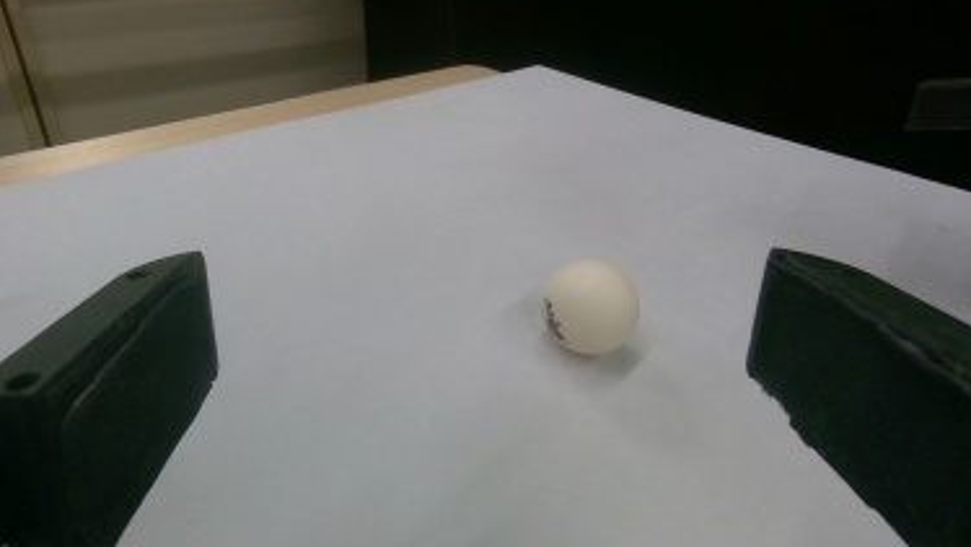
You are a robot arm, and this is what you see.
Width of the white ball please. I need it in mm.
37 mm
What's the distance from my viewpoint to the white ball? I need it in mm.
223 mm
